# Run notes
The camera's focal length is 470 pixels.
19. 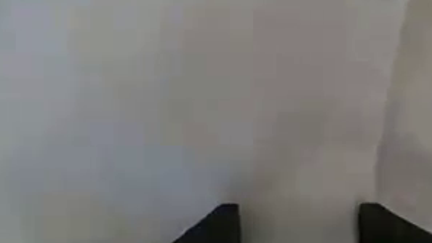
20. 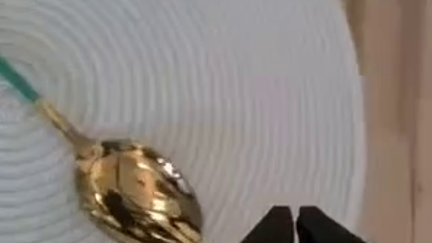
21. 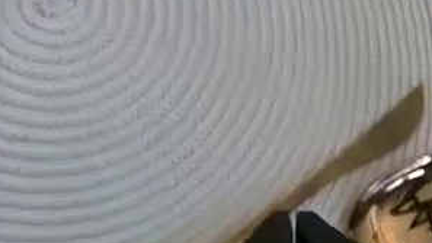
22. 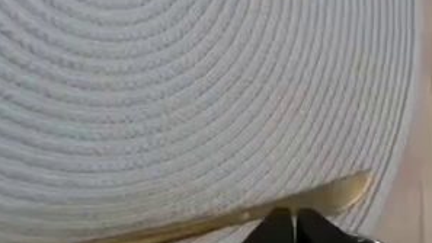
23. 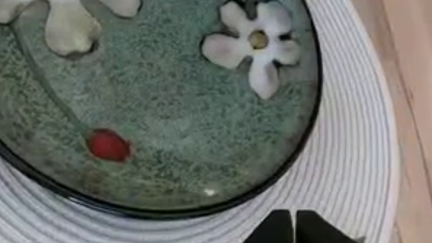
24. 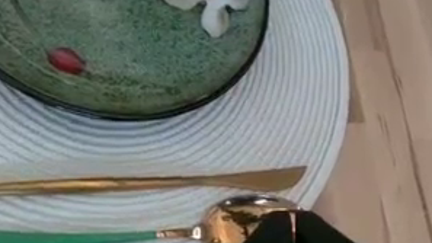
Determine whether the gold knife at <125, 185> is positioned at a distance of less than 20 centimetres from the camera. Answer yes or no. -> No
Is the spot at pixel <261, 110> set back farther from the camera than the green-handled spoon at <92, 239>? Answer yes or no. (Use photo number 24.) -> Yes
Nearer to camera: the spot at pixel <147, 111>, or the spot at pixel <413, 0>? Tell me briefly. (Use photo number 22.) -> The spot at pixel <147, 111> is in front.
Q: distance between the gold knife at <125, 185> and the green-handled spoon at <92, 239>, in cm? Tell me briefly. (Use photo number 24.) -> Approximately 3.6 centimetres.
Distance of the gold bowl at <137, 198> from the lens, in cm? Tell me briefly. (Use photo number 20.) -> The depth is 21.8 centimetres.
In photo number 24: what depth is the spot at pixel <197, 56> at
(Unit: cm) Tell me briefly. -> 32.7 centimetres, roughly.
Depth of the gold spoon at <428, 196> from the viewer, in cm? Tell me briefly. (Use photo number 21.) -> Somewhere near 18.7 centimetres.
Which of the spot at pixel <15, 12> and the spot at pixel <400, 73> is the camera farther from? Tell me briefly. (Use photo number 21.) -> I'd go with the spot at pixel <400, 73>.
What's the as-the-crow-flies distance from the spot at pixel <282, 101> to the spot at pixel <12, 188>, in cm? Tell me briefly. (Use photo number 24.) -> Best guess: 18.9 centimetres.
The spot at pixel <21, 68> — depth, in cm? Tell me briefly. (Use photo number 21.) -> About 17.4 centimetres.
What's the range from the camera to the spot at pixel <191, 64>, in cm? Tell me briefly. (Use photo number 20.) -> The spot at pixel <191, 64> sits about 24.6 centimetres away.
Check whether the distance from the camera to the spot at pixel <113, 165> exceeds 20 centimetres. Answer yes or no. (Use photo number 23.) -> Yes
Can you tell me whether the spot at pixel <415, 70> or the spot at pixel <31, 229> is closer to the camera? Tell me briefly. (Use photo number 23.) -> The spot at pixel <31, 229>.
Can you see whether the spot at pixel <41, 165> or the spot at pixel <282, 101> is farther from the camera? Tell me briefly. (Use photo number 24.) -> The farther one is the spot at pixel <282, 101>.
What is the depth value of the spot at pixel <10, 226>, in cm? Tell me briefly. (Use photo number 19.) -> Roughly 10.9 centimetres.
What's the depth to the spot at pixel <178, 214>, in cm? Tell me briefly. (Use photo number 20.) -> Looks like 22.2 centimetres.
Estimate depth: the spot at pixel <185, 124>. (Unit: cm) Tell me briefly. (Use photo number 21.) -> Somewhere near 18.5 centimetres.
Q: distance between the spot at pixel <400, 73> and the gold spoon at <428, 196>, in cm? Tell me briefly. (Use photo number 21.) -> They're about 6.3 centimetres apart.
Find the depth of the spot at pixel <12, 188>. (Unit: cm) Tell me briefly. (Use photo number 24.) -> It's 26.7 centimetres away.
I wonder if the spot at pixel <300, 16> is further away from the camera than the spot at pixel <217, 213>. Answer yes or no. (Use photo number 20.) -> Yes
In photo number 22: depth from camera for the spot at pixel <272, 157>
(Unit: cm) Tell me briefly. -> Its depth is about 20.6 centimetres.
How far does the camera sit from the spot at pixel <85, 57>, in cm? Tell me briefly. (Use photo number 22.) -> Approximately 16.8 centimetres.
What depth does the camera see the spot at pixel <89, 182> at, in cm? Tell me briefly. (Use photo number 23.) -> Around 23.0 centimetres.
